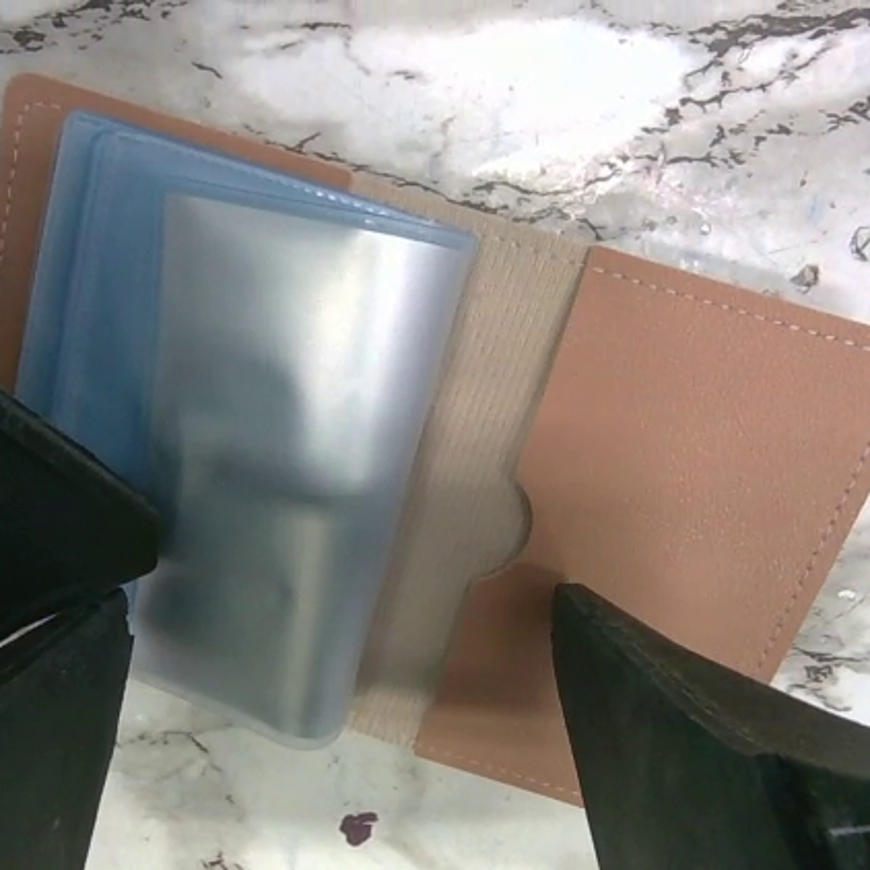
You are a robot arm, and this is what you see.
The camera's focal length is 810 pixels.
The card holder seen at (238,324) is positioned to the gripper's left.
